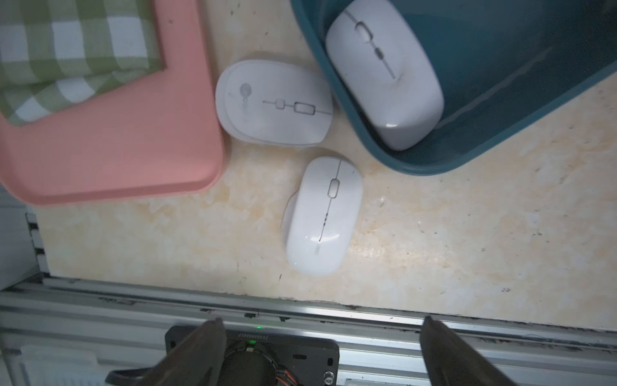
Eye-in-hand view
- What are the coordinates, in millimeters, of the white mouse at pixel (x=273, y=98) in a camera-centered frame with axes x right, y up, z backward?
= -31, 74, -165
